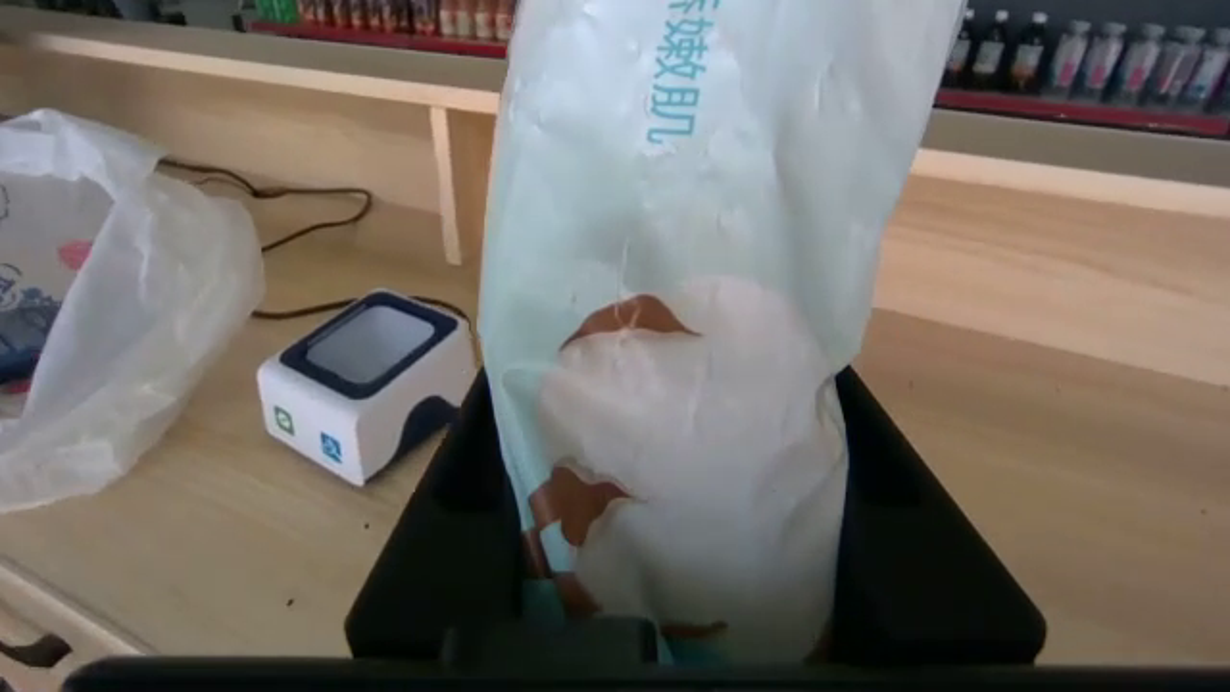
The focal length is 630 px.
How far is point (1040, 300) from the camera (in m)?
0.523
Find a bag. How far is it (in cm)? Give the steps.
Pixel: (143, 306)
Edges: (131, 137), (131, 466)
Apparent size = 466 − 137 = 329 px
Real size ≈ 22.2 cm
Depth = focal length × real size / apparent size = 630 × 22.2 / 329 = 42.5 cm
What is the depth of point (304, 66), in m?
0.587
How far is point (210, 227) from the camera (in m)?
0.437
